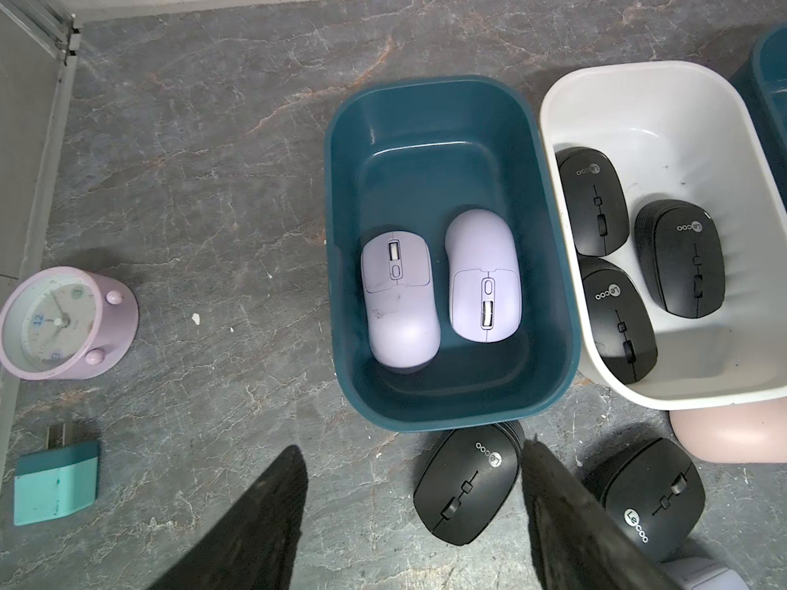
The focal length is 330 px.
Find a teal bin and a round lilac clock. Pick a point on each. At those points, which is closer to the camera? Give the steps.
Teal bin: at (432, 148), depth ≈ 31.9 cm
Round lilac clock: at (68, 320), depth ≈ 26.8 cm
Depths: 26.8 < 31.9
Closer: round lilac clock
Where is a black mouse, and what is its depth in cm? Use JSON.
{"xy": [471, 472], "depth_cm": 23.4}
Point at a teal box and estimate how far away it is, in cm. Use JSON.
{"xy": [55, 476], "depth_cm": 24.0}
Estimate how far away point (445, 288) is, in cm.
29.1
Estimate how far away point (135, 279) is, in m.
0.302
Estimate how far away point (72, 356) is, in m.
0.262
